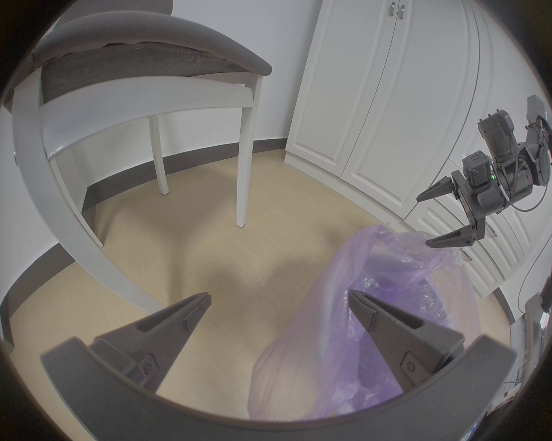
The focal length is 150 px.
which is nearer, the spot at (x=279, y=195) or the spot at (x=197, y=230)
Answer: spot at (x=197, y=230)
How much distance separates the camera from the spot at (x=286, y=288)? Measure in metres. Just the number.
Answer: 0.37
Can you tell how far the spot at (x=274, y=107) is from the camera? Measure in metres. Just the number.
Answer: 0.86
Determine whether the spot at (x=277, y=277) or the spot at (x=297, y=129) is closer to the camera.
Answer: spot at (x=277, y=277)
Compute the depth of the spot at (x=217, y=251) in camera coordinates. Measure in metres. Just the number.
Answer: 0.41
